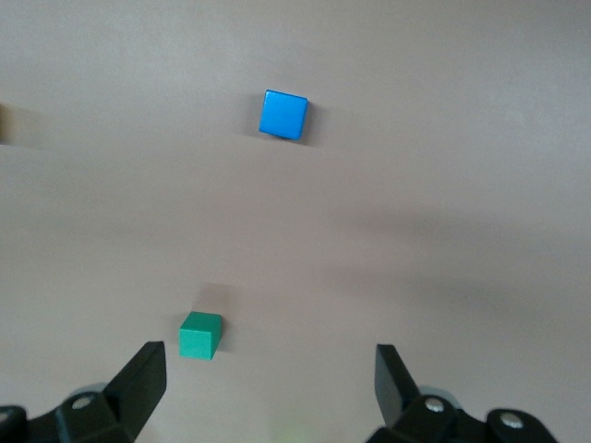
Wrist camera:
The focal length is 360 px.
Prompt: What's the minimum gripper opening that fits around the blue block near (283, 110)?
Response: 5 cm

Prompt: Checking: how far is the blue block near (283, 110) from my camera right now?
Response: 43 cm

